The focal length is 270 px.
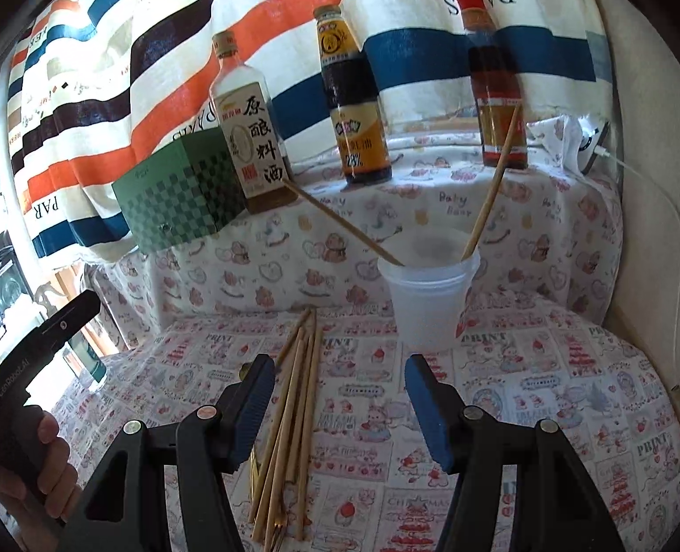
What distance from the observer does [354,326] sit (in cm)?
32.9

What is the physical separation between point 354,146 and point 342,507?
1.146 feet

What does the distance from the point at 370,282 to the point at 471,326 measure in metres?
0.137

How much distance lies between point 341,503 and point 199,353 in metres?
0.287

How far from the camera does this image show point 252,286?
0.378 meters

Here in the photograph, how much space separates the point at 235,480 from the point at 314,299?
249mm

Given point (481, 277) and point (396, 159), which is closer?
point (481, 277)

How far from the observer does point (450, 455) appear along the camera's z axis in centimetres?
5.8

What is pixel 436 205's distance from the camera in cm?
27.4

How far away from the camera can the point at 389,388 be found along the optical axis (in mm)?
238

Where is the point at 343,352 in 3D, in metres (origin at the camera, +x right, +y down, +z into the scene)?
(0.004, 0.085, 0.294)

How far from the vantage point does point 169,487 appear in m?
0.161

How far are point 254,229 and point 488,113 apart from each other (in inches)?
12.76

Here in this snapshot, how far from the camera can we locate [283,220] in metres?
0.315

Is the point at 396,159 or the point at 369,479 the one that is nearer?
the point at 369,479

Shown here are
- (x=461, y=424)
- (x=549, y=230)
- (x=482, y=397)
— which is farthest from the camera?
(x=549, y=230)

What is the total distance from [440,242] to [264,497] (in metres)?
0.295

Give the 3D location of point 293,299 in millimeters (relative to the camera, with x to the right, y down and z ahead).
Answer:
(-65, 33, 374)

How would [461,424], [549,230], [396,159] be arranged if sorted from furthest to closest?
[396,159] → [549,230] → [461,424]

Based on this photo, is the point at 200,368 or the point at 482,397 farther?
the point at 200,368

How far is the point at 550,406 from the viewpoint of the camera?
0.163 metres

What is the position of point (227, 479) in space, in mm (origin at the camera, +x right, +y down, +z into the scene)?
(-99, 177, 174)

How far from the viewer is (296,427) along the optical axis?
0.216 metres
